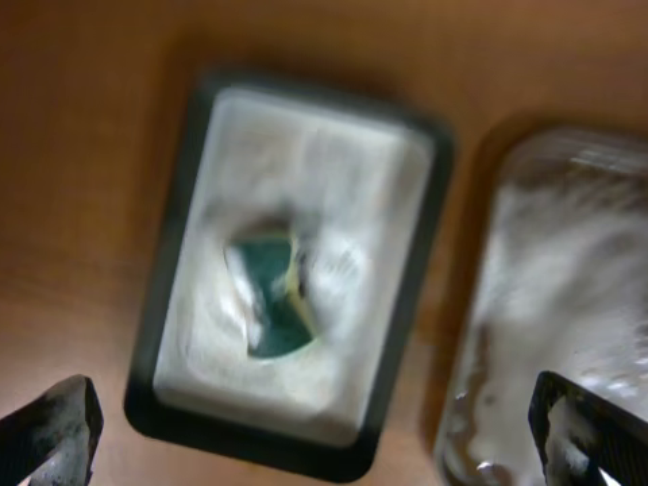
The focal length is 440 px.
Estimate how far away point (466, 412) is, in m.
0.352
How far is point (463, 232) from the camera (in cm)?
34.2
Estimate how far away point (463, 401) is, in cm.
35.1
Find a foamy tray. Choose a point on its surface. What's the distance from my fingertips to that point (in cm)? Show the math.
Where the fingertips would meet: at (313, 399), depth ≈ 9.5 cm
Foamy tray: at (309, 159), depth ≈ 33.8 cm
Ahead = object depth - fingertip depth = 33.8 - 9.5 = 24.3 cm
Right of the fingertips ≈ -0.5 cm
Down from the fingertips ≈ -9.9 cm
Total distance = √(ahead² + right² + down²) = √(24.3² + (-0.5)² + (-9.9)²) = 26.2 cm
